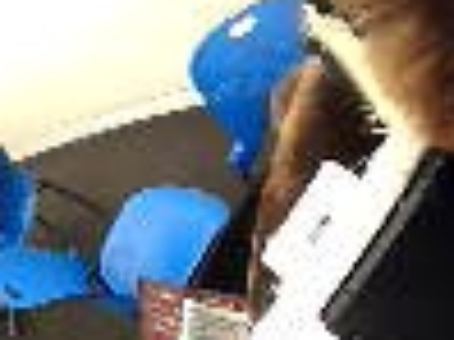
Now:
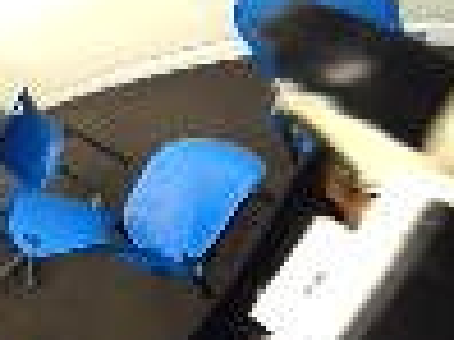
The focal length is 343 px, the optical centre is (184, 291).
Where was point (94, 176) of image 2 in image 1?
[68, 227]
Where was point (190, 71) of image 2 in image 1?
[152, 121]
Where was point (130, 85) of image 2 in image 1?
[99, 135]
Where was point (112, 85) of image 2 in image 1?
[82, 135]
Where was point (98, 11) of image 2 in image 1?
[67, 65]
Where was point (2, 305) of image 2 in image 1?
out of view
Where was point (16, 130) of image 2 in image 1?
out of view
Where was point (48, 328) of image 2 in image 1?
out of view
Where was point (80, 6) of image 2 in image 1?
[50, 61]
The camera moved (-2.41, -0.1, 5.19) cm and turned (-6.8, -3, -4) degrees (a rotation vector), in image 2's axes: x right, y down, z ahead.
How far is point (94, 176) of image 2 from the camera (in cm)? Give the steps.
Match in image 1: (68, 227)
Lens distortion: small
Without the rotation = (68, 227) rotated by (6.8, 3, 4) degrees = (91, 178)
Disparity in x = 91 - 94 = -3 px, too small to triangulate
Depth ~ 238.9 cm
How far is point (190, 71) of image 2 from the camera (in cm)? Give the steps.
Match in image 1: (152, 121)
Lens distortion: too large to triangulate
Depth ~ 226.0 cm
